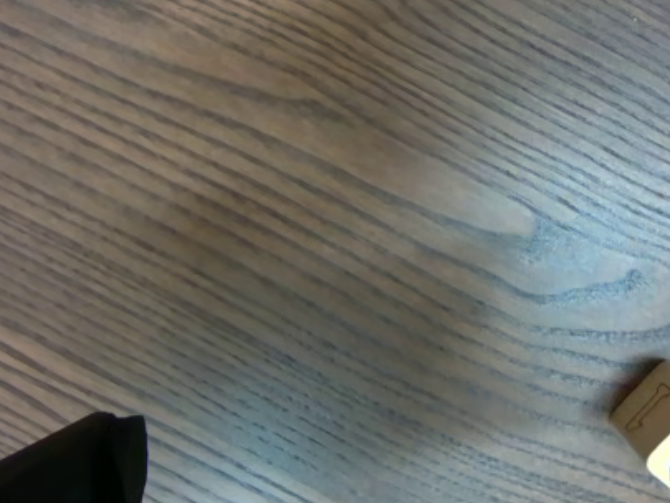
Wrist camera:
### distance from the spot at (556, 116) to the tan cube at (665, 407)? [m] Format: JSON
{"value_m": 0.10}

### Find the depth of the tan cube at (665, 407). [m] Format: JSON
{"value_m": 0.15}

### depth of the spot at (234, 182)
[m] Format: JSON
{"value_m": 0.18}

